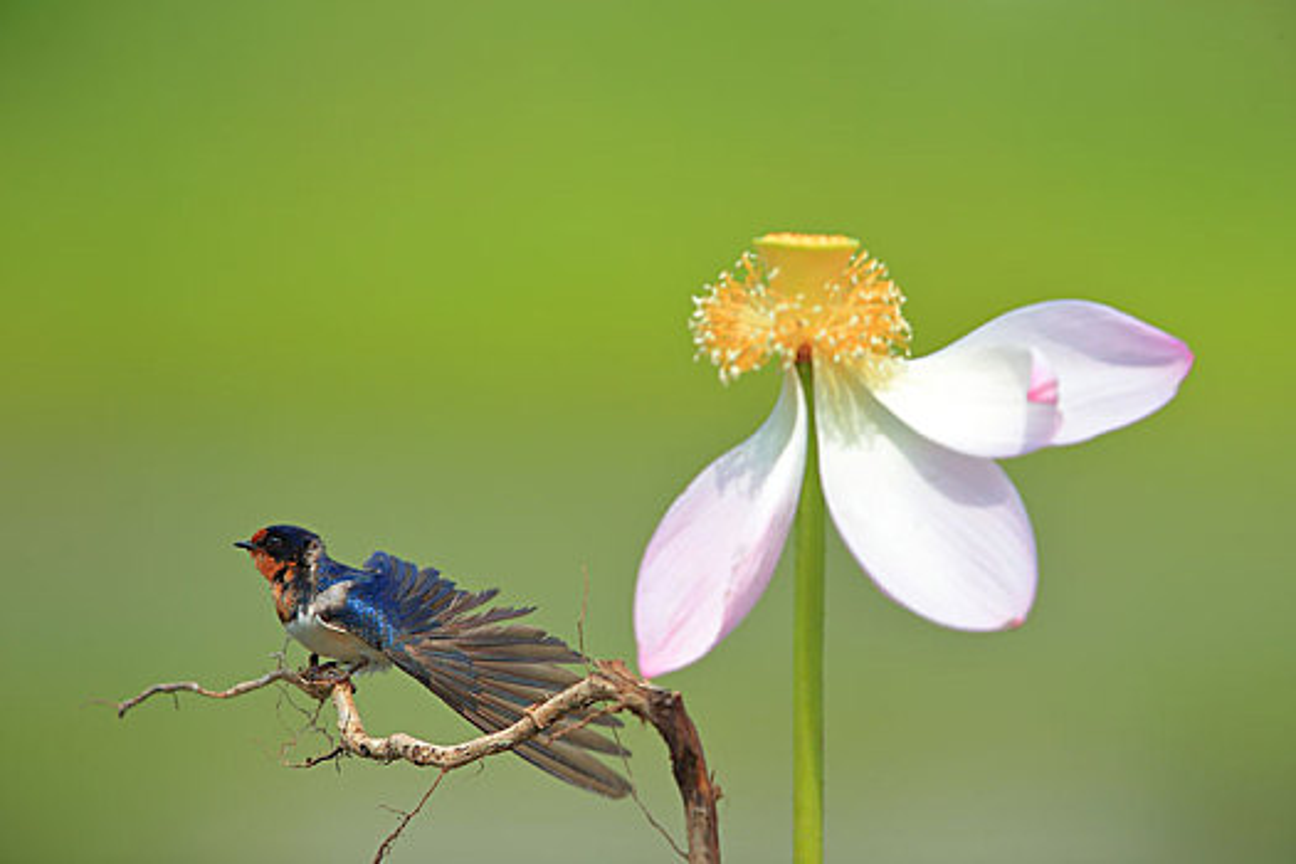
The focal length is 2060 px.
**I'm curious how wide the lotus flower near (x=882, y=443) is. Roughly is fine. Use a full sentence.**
The lotus flower near (x=882, y=443) is approximately 17 cm in width.

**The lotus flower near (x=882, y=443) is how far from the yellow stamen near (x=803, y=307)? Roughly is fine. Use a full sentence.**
The 3D distance between the yellow stamen near (x=803, y=307) and the lotus flower near (x=882, y=443) comes to 6 cm.

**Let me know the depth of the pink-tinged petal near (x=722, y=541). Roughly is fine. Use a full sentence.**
In this image, the depth of the pink-tinged petal near (x=722, y=541) is roughly 65 cm.

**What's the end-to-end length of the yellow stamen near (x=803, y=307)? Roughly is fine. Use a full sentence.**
Based on the photo, the length of the yellow stamen near (x=803, y=307) is estimated at 7 cm.

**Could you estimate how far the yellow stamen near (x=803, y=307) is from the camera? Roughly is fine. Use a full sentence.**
Relative to the camera, the yellow stamen near (x=803, y=307) sits at a depth of 70 cm.

